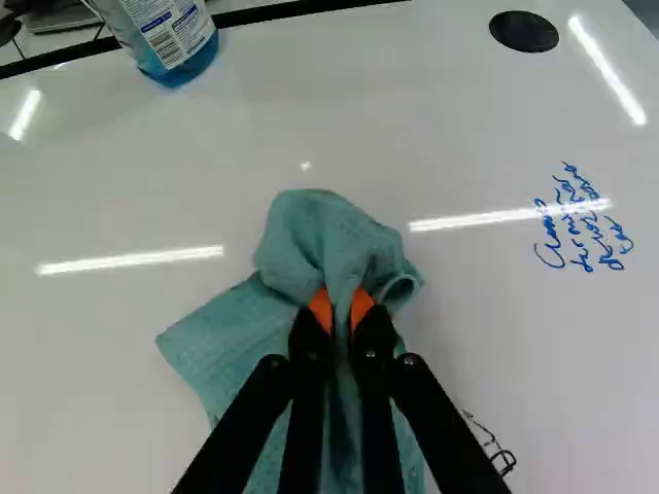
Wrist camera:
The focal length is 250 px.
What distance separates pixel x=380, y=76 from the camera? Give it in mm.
About 299 mm
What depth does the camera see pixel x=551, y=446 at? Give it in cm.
About 17.2 cm
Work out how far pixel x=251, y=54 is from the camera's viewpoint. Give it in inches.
About 12.7 in
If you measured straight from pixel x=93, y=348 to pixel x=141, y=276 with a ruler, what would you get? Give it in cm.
About 7.1 cm
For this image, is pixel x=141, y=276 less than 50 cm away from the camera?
Yes
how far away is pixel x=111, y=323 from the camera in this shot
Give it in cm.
About 21.6 cm
